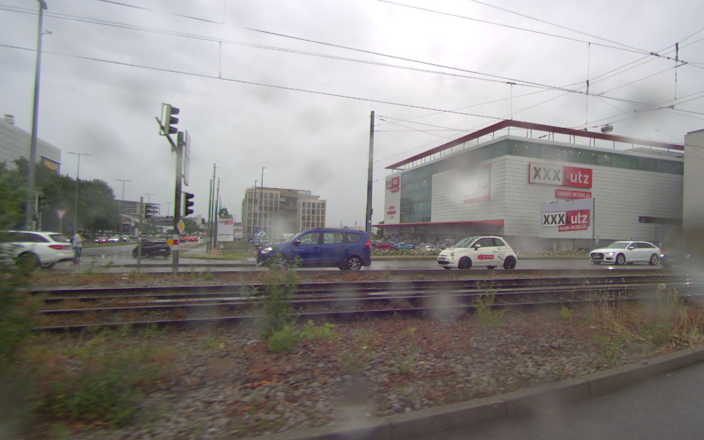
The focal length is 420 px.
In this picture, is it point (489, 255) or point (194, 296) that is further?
point (489, 255)

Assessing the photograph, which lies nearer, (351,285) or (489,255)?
(351,285)

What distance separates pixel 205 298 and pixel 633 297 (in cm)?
1046

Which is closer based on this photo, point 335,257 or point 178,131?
point 335,257

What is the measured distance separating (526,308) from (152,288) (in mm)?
9302

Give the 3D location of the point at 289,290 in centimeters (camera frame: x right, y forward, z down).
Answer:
(-86, 587, 95)

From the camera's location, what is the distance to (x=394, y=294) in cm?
987

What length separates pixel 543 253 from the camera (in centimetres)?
3477

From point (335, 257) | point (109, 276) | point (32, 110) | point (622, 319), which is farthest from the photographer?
point (32, 110)

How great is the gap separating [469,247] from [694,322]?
39.3ft

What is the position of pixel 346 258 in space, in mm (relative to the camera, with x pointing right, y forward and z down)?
(-207, 16235, 1431)

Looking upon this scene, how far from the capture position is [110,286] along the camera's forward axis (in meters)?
10.9

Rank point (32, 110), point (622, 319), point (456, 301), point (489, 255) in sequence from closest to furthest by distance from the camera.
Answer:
point (622, 319) < point (456, 301) < point (489, 255) < point (32, 110)

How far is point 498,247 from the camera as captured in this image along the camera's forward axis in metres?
18.1

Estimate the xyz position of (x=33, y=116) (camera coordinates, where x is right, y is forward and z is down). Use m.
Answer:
(-14.56, 20.05, -4.56)

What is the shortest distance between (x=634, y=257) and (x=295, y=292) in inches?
1050

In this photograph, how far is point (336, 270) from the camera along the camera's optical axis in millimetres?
14899

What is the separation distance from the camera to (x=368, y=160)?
3530 centimetres

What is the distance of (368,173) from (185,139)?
687 inches

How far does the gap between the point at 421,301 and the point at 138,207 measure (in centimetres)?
1919

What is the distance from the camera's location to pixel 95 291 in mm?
10581

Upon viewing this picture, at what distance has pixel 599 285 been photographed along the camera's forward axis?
12.8 m

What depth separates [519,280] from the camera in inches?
574
